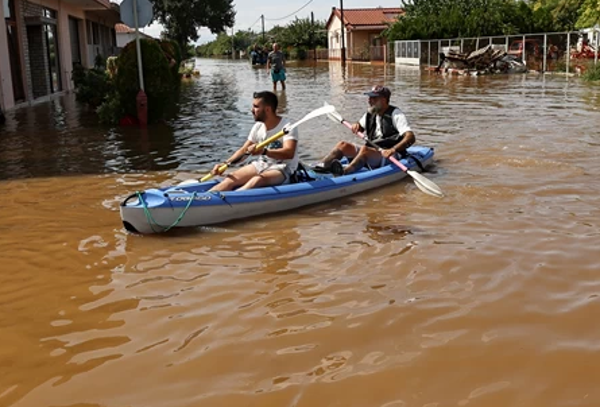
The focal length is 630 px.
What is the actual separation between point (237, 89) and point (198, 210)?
61.1ft

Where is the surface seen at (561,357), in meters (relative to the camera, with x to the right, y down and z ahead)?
(1.38, 0.81, 3.47)

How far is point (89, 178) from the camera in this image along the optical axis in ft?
25.8

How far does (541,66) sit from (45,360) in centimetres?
2827

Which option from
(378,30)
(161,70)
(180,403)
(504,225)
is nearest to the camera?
(180,403)

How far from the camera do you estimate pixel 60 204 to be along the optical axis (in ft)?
21.7

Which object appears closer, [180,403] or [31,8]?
[180,403]

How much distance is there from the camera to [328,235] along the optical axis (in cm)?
562

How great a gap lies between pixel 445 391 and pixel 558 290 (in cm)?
155

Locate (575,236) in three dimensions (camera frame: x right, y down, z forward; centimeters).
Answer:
(228, 27, 539)

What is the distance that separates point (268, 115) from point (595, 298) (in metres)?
3.31

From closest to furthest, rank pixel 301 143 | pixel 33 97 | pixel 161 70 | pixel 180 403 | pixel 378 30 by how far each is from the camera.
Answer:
pixel 180 403 → pixel 301 143 → pixel 161 70 → pixel 33 97 → pixel 378 30

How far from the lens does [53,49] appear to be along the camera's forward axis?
20.5 meters

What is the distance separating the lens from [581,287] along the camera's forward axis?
434 centimetres

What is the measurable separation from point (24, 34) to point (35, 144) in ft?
26.5

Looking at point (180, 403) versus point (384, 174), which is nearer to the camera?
point (180, 403)

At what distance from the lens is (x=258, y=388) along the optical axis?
3.17 metres

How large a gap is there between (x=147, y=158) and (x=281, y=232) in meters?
4.30

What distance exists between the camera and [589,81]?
21.5 m

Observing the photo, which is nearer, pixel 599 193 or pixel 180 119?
pixel 599 193

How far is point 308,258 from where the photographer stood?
504cm

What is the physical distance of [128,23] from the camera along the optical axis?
1231 cm

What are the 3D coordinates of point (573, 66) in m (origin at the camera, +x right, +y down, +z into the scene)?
(11.11, -5.58, 25.96)
